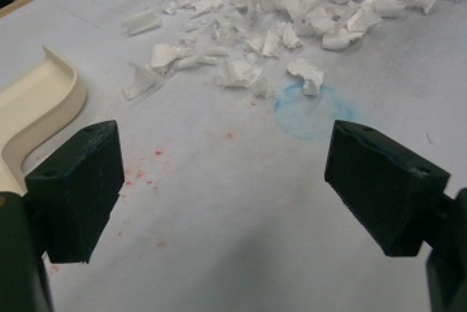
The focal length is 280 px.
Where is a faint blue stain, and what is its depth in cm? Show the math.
Position in the image: (306, 113)
Opposite edges: (275, 108), (357, 117)
Span in pixels = √((357 - 275)² + (117 - 108)²) = 82 px
Actual span ≈ 4.8 cm
Depth = focal length × actual span / span in pixels = 280 × 4.8 / 82 = 16.4 cm
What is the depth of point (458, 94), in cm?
16.0
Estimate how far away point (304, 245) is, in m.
0.129
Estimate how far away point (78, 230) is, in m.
0.074
